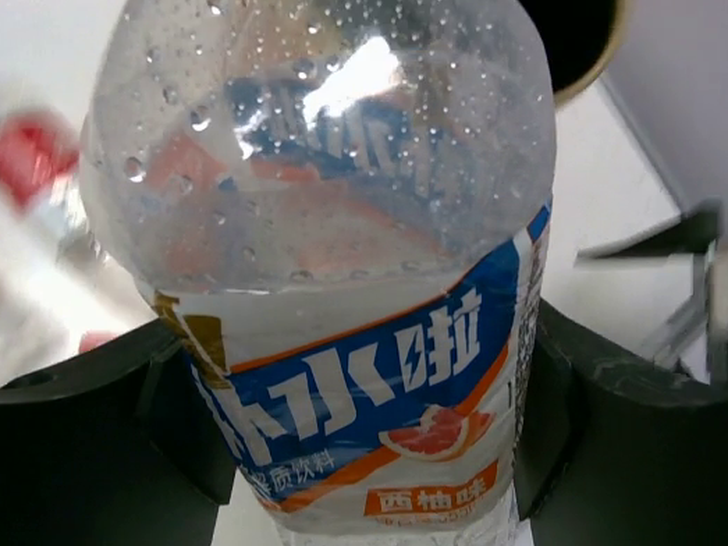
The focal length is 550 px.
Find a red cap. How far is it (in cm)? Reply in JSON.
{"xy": [28, 148], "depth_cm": 37.6}
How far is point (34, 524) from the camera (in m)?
0.06
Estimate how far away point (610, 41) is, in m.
0.30
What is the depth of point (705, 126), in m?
0.63
